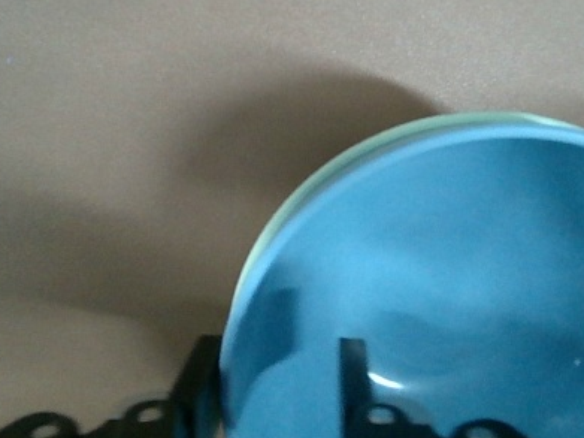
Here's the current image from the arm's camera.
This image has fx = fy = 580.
<question>Are my finger tips less than 5 in off from the blue bowl at pixel x=505, y=301?
A) No
B) Yes</question>
<answer>B) Yes</answer>
